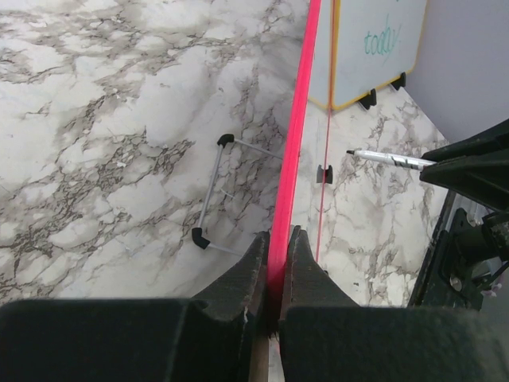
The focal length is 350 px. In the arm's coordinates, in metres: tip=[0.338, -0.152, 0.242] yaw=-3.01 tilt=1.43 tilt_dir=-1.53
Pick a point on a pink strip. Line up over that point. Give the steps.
Pink strip: at (292, 150)
Going straight down, the gripper lands at: (158, 322)
Offset right in the picture: about -0.013 m (measured in the arm's xy plane; from this camera angle, the point appears right of the landing spot)
Offset up in the picture: about 0.022 m
Picture right, in the arm's axes = (cos(yaw), sin(yaw)) = (cos(-3.01), sin(-3.01)) = (-0.991, -0.131)
Picture up, in the arm's axes = (-sin(yaw), cos(yaw)) = (0.131, -0.991)
Move = offset right * picture right + offset up * picture up = -0.013 * (-0.991, -0.131) + 0.022 * (0.131, -0.991) = (0.016, -0.020) m
New position = tip + move = (0.338, -0.152) + (0.016, -0.020) = (0.354, -0.172) m
Length of the move = sqrt(0.016^2 + (-0.020)^2) = 0.026 m
Lined up before moving (within 0.02 m)? 0.026 >= 0.02, so no
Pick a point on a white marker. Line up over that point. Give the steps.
White marker: at (399, 161)
Going straight down, the gripper lands at: (158, 322)
Offset right in the picture: about 0.140 m
Offset up in the picture: about 0.118 m
Picture right, in the arm's axes = (cos(yaw), sin(yaw)) = (cos(-3.01), sin(-3.01)) = (-0.991, -0.131)
Picture up, in the arm's axes = (-sin(yaw), cos(yaw)) = (0.131, -0.991)
Move = offset right * picture right + offset up * picture up = 0.140 * (-0.991, -0.131) + 0.118 * (0.131, -0.991) = (-0.123, -0.135) m
New position = tip + move = (0.338, -0.152) + (-0.123, -0.135) = (0.215, -0.287) m
Length of the move = sqrt((-0.123)^2 + (-0.135)^2) = 0.183 m
Lined up before moving (within 0.02 m)? 0.183 >= 0.02, so no
